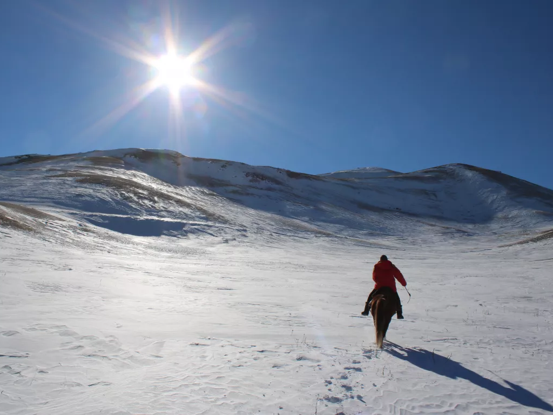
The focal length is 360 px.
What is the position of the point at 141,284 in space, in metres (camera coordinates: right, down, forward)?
(-5.56, 3.18, 14.46)

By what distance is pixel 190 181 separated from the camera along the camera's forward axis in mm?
69700

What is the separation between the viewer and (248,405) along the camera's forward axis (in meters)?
5.15

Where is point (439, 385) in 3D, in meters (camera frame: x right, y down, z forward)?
(2.79, 3.05, 6.38)

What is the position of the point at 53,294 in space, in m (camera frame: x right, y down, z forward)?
(-6.97, 2.71, 10.77)

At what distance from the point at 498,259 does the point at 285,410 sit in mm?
36294

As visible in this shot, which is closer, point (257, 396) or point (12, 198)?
point (257, 396)

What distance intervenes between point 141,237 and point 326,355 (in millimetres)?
28611

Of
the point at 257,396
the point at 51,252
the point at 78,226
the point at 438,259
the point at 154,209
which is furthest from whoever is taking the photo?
the point at 154,209

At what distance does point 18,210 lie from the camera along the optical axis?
28045 millimetres

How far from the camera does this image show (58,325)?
24.9 ft

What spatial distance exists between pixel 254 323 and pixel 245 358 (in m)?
2.84

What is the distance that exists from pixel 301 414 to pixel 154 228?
33545 mm

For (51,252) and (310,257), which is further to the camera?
(310,257)

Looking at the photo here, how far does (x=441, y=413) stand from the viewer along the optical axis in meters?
5.43

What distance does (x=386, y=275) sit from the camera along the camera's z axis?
942 cm

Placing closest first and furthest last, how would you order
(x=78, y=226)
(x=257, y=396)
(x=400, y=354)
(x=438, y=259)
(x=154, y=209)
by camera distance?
(x=257, y=396) → (x=400, y=354) → (x=78, y=226) → (x=438, y=259) → (x=154, y=209)

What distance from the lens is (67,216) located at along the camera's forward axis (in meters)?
31.8

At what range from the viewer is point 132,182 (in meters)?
51.3

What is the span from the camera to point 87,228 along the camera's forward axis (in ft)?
97.1

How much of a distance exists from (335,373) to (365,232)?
52016 mm

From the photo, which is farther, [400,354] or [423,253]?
[423,253]

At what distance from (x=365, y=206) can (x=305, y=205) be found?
59.0 feet
